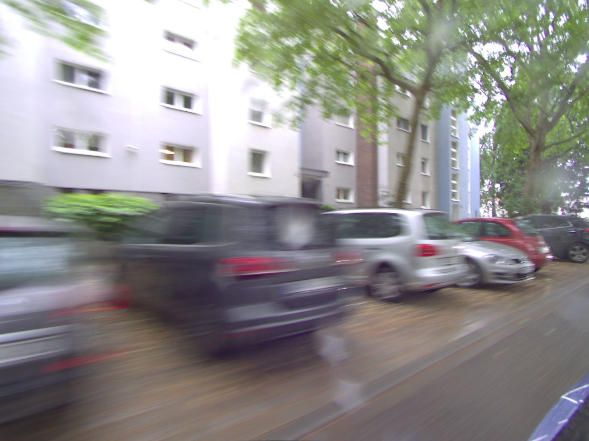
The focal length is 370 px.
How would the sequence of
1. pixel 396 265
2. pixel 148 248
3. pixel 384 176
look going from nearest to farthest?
pixel 148 248, pixel 396 265, pixel 384 176

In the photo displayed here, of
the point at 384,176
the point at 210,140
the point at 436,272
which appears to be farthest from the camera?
the point at 384,176

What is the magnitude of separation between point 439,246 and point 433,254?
0.23 metres

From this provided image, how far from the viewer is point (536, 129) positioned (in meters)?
22.0

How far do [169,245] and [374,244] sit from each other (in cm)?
379

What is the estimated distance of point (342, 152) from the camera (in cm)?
3011

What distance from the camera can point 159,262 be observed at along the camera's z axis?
4.51 metres

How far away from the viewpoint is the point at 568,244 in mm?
13107

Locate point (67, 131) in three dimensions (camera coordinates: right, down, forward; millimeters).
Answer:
(-9878, -3722, 15412)

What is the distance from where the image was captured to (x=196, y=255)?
383 centimetres

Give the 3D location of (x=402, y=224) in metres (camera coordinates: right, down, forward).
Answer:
(2.04, 0.08, 7.03)

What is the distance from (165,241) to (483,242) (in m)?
7.59

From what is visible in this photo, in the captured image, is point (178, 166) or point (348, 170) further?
point (348, 170)

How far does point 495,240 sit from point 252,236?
23.9 ft

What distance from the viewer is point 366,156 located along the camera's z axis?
27606mm

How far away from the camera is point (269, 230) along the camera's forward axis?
343cm

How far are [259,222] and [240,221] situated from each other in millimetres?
227

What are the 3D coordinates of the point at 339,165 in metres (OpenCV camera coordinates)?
(3.25, -3.92, 26.86)

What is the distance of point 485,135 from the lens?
58.8m

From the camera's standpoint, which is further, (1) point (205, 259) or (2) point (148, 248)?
(2) point (148, 248)

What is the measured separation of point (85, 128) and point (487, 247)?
15745 millimetres

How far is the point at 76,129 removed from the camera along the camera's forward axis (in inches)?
606

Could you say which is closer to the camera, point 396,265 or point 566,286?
point 396,265
